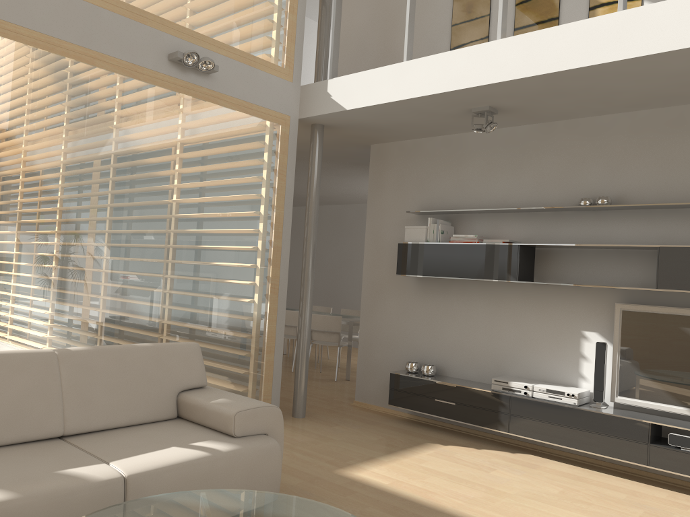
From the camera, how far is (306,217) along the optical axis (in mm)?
5499

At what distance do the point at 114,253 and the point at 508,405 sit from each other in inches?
125

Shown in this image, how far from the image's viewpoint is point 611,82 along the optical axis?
3.94m

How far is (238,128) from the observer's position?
4873 millimetres

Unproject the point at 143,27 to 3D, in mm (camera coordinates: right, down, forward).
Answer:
(-1422, -1631, 4224)

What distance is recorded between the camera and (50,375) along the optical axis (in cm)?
297

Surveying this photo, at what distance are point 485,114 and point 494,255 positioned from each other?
113 centimetres

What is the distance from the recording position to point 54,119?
149 inches

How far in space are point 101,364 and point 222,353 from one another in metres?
1.68

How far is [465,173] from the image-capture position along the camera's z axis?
547 centimetres

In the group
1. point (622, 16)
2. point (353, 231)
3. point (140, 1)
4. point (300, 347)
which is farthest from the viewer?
point (353, 231)

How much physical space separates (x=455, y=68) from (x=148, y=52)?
2.20 m

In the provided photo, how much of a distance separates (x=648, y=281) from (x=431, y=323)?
6.28 ft

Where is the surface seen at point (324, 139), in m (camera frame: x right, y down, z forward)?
(-0.21, -1.22, 6.13)

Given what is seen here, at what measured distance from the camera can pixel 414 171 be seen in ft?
19.2

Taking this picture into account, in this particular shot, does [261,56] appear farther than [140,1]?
Yes

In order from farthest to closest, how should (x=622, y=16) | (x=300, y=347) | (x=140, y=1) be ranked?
(x=300, y=347) > (x=140, y=1) > (x=622, y=16)

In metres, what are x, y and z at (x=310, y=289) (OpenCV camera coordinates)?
(-0.31, 0.28, 5.47)

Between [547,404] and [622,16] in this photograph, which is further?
[547,404]

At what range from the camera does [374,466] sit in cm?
416

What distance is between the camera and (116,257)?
4.12 metres

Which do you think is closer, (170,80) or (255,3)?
(170,80)

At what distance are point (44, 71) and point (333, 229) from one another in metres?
8.16
